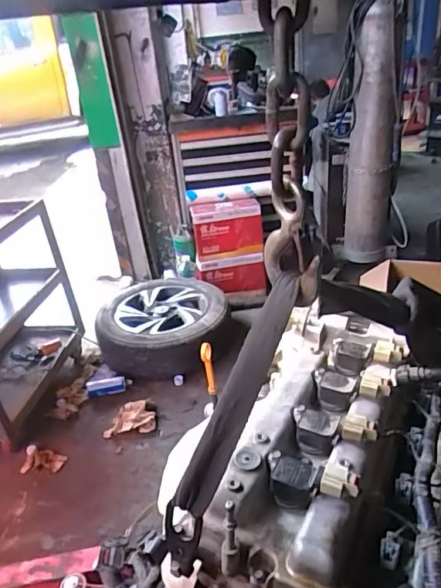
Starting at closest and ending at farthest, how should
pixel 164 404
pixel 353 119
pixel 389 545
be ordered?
pixel 389 545, pixel 164 404, pixel 353 119

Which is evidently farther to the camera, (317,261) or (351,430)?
(351,430)

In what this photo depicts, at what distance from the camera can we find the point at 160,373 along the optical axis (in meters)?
2.142

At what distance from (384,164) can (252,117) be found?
27.39 inches

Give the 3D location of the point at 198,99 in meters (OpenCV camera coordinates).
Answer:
(-0.118, -1.022, 2.575)

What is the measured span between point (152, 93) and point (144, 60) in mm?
157

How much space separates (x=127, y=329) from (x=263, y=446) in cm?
181.4

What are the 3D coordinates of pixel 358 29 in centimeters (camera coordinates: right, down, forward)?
(64.3, -123.0, 229.8)

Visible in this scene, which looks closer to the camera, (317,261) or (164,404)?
(317,261)

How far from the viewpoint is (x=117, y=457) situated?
178.6 centimetres

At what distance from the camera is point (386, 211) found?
2.734m

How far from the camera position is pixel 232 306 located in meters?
2.656

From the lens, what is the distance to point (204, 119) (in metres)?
2.547

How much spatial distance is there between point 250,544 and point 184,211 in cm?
240.4

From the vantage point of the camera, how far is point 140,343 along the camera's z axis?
2.084 m

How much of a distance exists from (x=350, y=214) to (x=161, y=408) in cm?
155.5

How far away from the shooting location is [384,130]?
2.390 meters

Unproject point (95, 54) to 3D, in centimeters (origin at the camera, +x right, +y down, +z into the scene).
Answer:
(-63.8, -122.1, 250.2)

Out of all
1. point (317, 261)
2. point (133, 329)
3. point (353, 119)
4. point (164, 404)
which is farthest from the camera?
point (353, 119)

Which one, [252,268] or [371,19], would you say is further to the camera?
[252,268]

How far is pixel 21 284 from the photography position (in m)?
2.233

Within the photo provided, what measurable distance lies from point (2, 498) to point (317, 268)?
169.8cm

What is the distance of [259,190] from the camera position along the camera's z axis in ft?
8.556
